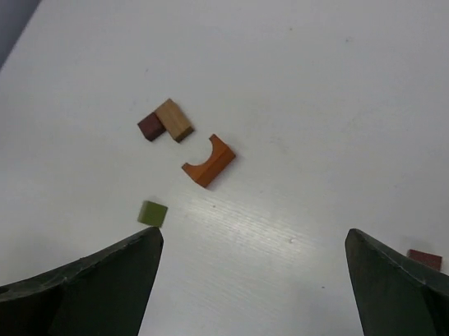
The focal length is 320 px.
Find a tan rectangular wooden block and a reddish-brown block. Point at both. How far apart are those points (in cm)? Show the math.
Tan rectangular wooden block: pixel (170, 115), depth ~ 44.6 cm
Reddish-brown block: pixel (150, 125), depth ~ 44.9 cm
Offset across the image ~ 3.1 cm
Depth offset = 44.9 - 44.6 = 0.3 cm
Total distance = sqrt(offset across the image**2 + depth offset**2) = sqrt(3.1**2 + 0.3**2) = 3.1 cm
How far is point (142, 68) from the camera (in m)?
0.50
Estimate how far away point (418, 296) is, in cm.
7.8
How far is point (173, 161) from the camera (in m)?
0.44
